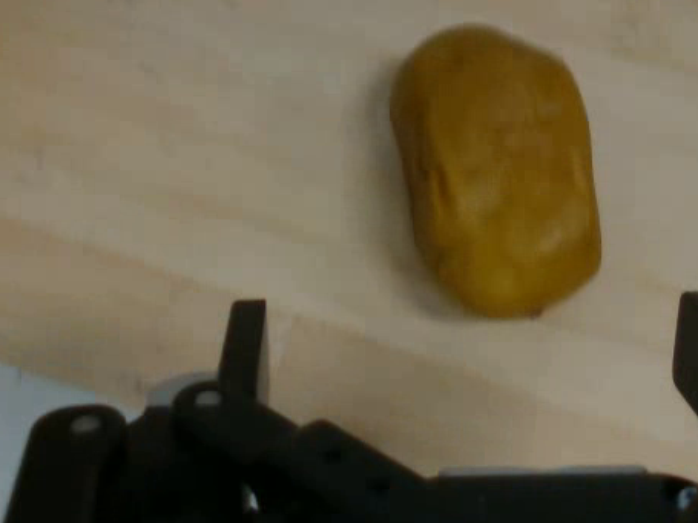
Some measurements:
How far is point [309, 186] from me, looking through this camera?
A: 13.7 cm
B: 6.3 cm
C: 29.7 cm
C

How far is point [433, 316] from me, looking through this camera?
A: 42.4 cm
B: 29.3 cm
B

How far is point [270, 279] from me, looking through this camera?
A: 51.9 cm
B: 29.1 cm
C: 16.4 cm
B

